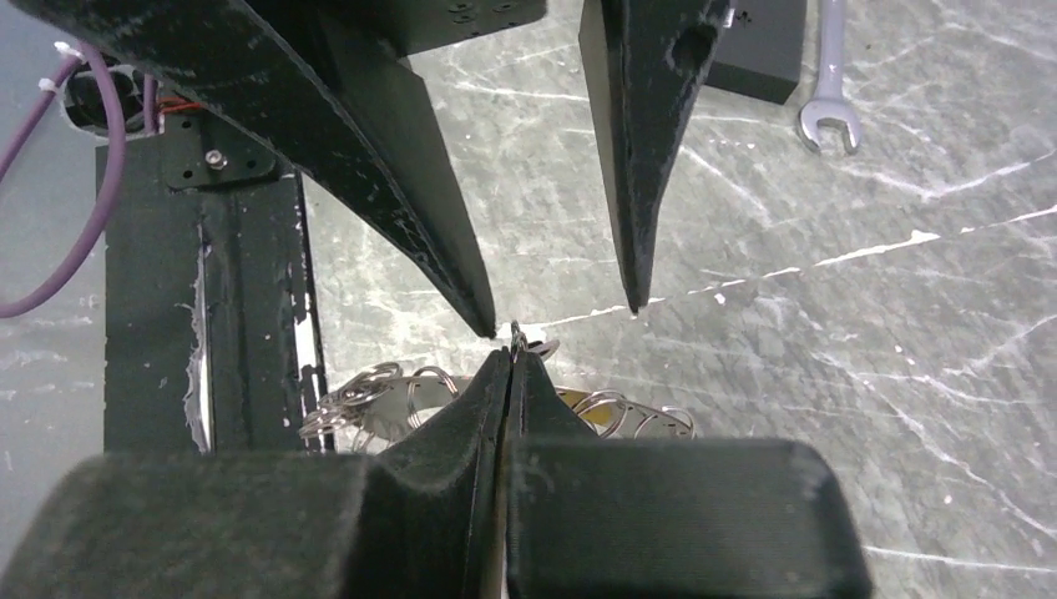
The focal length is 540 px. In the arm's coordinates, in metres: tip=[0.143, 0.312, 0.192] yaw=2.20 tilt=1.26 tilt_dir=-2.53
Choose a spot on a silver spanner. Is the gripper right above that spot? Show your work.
Silver spanner: at (827, 109)
Going straight down, the gripper lands at: (510, 446)
Offset right in the picture ≈ 0.236 m
Offset up in the picture ≈ 0.253 m
Picture right, in the arm's axes = (cos(yaw), sin(yaw)) = (cos(2.20), sin(2.20)) = (-0.589, 0.808)
Picture up, in the arm's axes = (-sin(yaw), cos(yaw)) = (-0.808, -0.589)
Move = offset right × picture right + offset up × picture up = 0.236 × (-0.589, 0.808) + 0.253 × (-0.808, -0.589) = (-0.343, 0.042) m
New position = tip + move = (0.143, 0.312) + (-0.343, 0.042) = (-0.200, 0.354) m
Length of the move = √((-0.343)² + 0.042²) = 0.346 m
Lined up (within 0.02 m)? 0.346 ≥ 0.02, so no
